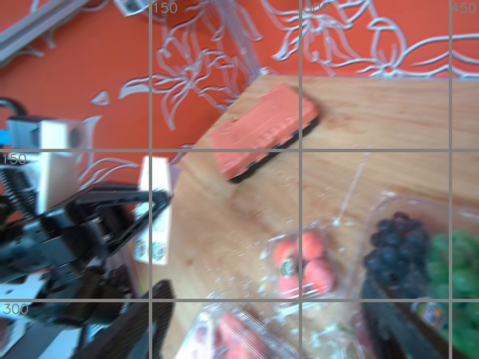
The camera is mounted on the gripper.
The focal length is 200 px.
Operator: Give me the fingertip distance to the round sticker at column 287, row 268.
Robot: 8.5 in
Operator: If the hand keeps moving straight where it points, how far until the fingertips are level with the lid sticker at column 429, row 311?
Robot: 1.7 in
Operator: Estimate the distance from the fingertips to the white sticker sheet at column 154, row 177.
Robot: 7.9 in
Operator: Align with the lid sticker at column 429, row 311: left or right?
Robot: right
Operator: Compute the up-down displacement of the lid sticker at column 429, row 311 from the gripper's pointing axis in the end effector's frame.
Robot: 3.4 in down
